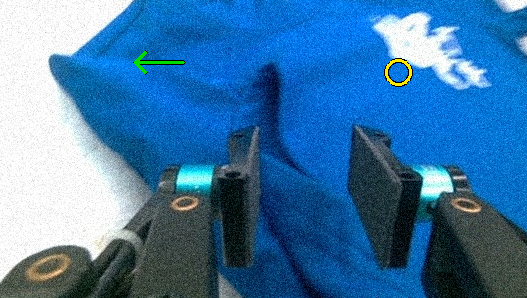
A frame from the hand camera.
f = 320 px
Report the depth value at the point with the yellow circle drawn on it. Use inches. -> Estimated at 8.1 inches.
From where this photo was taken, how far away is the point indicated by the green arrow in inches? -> The point indicated by the green arrow sits about 5.8 inches away.
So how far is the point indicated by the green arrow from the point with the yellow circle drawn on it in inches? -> Around 6.2 inches, point to point.
